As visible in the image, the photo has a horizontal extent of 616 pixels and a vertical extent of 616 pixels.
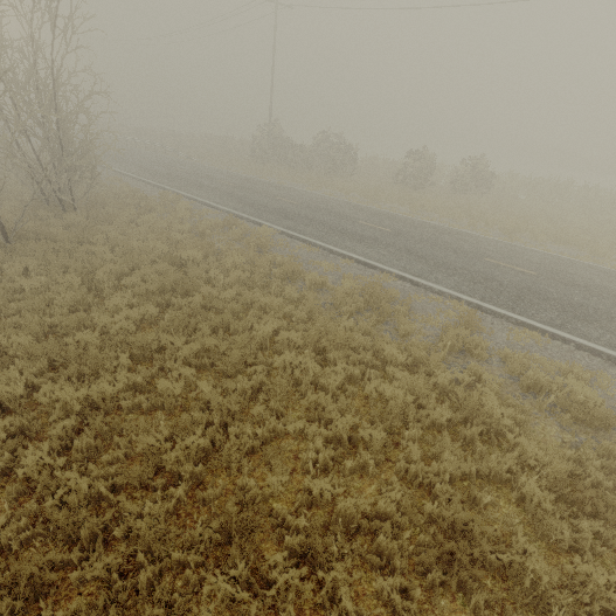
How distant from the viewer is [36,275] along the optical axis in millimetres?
10714

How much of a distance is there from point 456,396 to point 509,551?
104 inches

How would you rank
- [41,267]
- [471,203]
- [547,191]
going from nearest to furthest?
[41,267] < [471,203] < [547,191]

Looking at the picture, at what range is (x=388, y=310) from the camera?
9.47 meters

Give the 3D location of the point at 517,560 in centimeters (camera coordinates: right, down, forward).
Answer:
(242, 293, 439)

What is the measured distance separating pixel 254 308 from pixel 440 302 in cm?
537

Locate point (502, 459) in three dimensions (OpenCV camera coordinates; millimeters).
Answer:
(3050, 2404, 5991)

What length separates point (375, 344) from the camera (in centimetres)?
882

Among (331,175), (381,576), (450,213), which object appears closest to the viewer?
(381,576)

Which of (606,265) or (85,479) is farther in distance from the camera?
(606,265)

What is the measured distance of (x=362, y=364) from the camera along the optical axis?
8.17m

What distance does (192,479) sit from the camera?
5317 millimetres

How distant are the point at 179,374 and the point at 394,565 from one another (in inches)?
197

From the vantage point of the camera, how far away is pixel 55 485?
4890 millimetres

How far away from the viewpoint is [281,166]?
3164 centimetres

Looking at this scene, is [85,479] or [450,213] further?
[450,213]

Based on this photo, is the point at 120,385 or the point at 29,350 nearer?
the point at 120,385

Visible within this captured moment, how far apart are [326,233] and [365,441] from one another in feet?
35.6

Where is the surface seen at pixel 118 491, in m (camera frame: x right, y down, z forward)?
(-2.68, 2.59, 5.11)

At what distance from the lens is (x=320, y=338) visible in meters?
8.37
